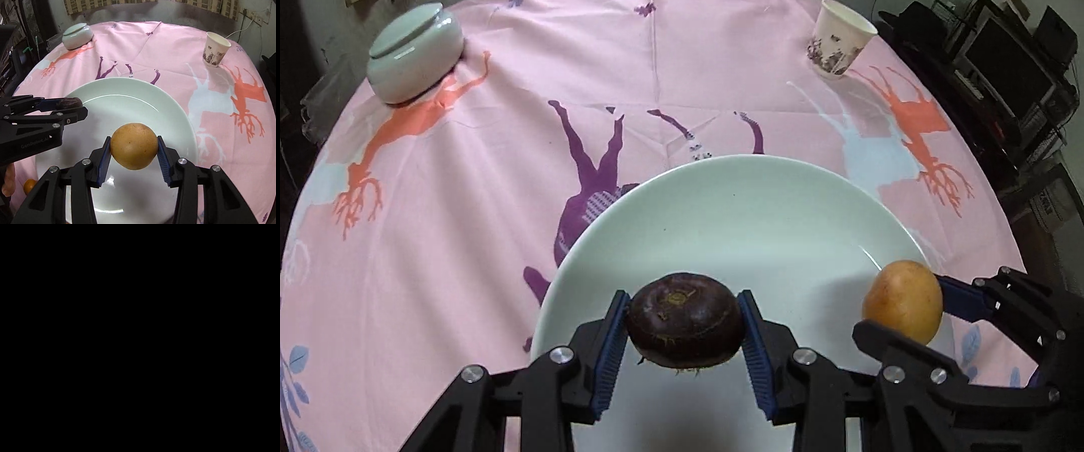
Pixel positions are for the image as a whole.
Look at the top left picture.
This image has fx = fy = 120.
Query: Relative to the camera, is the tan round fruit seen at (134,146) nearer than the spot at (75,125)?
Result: Yes.
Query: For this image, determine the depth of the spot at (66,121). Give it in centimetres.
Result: 11.2 cm.
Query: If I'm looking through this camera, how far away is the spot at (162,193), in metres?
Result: 0.127 m.
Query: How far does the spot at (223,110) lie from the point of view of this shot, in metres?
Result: 0.185 m.
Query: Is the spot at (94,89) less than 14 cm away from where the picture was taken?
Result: No.
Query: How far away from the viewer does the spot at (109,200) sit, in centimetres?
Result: 12.8 cm.
